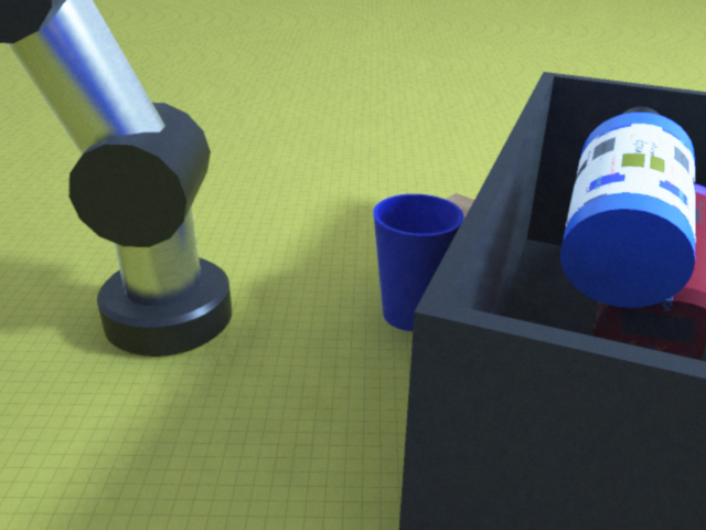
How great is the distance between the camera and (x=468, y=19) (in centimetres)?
157.9

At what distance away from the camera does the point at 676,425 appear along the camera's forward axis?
26.4cm

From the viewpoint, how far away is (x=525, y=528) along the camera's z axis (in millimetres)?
325

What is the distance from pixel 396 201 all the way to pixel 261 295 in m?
0.15

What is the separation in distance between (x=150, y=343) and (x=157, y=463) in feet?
0.35

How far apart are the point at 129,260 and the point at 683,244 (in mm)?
372

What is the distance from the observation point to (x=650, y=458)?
0.28 m

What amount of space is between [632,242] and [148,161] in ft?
0.99

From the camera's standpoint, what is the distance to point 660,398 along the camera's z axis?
26.0 cm

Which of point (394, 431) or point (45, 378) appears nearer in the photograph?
point (394, 431)

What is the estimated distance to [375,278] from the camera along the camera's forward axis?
2.026 ft

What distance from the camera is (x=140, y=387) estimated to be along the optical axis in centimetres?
49.3

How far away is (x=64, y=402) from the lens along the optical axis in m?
0.48

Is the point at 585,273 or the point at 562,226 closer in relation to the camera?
the point at 585,273

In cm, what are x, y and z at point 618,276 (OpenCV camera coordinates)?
(14.8, 0.6, 36.7)

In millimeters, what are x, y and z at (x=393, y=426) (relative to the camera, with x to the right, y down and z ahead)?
(28, 111, 460)
